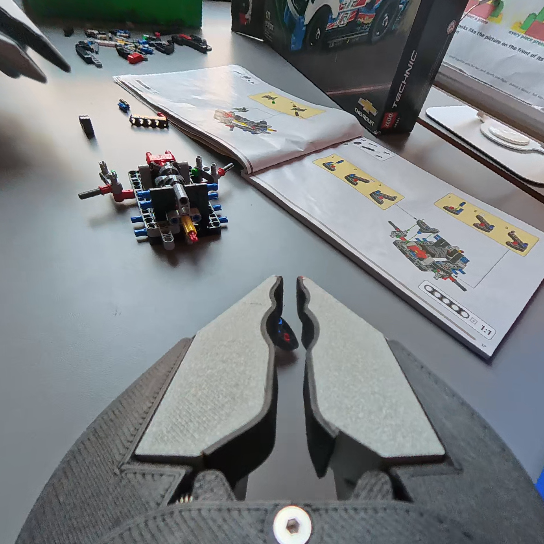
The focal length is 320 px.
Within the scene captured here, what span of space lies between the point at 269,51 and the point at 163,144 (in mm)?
398

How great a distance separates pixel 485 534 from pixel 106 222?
28.4 centimetres

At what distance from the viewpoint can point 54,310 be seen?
202 millimetres

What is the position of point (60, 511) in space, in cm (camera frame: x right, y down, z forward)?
(-3.6, 4.2, 5.3)

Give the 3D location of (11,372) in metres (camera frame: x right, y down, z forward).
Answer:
(-0.138, 0.055, 0.172)

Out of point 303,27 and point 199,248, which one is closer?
point 199,248

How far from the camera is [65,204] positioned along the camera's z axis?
0.896 feet

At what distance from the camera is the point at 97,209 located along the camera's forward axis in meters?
0.27

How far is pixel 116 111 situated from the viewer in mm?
395

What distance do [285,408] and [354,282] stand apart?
11.8 cm

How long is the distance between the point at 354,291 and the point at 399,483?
0.19 meters

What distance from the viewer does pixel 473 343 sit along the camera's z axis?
21.0 centimetres

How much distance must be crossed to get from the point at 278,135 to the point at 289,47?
12.43 inches

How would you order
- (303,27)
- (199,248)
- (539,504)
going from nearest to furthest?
(539,504) → (199,248) → (303,27)

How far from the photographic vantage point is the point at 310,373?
0.267ft

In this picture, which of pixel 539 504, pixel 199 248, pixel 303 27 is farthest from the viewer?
pixel 303 27

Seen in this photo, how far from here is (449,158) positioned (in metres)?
0.42

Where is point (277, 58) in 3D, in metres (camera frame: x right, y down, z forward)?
(0.014, -0.371, 0.615)

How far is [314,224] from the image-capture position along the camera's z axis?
0.28 metres

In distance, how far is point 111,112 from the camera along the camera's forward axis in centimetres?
39.1

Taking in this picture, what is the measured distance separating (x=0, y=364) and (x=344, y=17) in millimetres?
541
